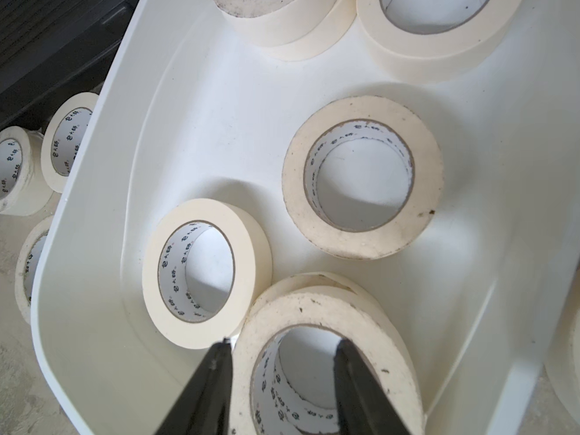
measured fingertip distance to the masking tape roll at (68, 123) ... 40.5 cm.
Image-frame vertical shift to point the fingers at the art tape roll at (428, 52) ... Up.
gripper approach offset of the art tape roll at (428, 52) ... 17.5 cm.
